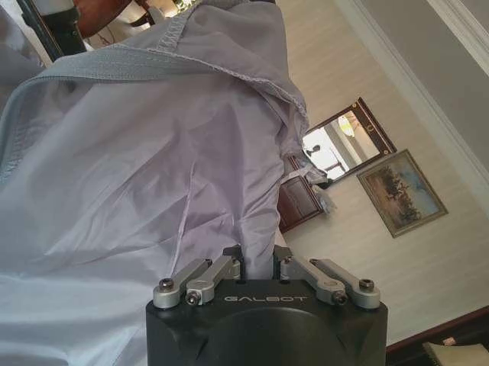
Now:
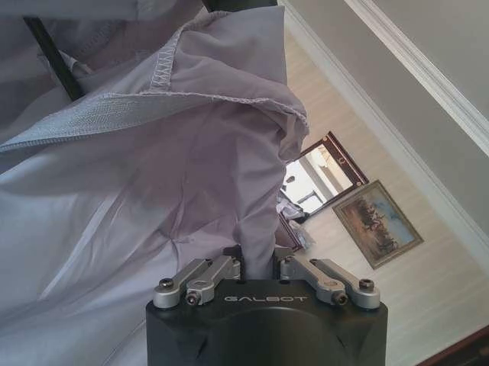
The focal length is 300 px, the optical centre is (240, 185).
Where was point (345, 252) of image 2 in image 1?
[366, 220]
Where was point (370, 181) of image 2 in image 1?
[398, 150]
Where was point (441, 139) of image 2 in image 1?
[479, 107]
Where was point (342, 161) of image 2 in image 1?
[371, 128]
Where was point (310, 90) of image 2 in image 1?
[343, 53]
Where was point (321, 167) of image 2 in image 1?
[347, 136]
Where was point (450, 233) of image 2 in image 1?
[477, 207]
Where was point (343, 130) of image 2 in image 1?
[374, 96]
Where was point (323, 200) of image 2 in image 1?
[347, 168]
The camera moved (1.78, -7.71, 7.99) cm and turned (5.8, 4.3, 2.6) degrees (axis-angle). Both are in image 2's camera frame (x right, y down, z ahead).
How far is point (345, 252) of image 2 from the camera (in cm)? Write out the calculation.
Same point in image 1: (366, 220)
Lens distortion: small
Without the rotation = (366, 220) rotated by (-5.8, -4.3, -2.6) degrees = (344, 245)
Parallax in y = 245 - 252 = -7 px, too small to triangulate
Depth ≈ 336.8 cm
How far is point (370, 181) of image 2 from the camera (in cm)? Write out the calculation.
Same point in image 1: (398, 150)
Lens distortion: small
Without the rotation = (398, 150) rotated by (-5.8, -4.3, -2.6) degrees = (368, 175)
Parallax in y = 175 - 181 = -6 px, too small to triangulate
Depth ≈ 344.8 cm
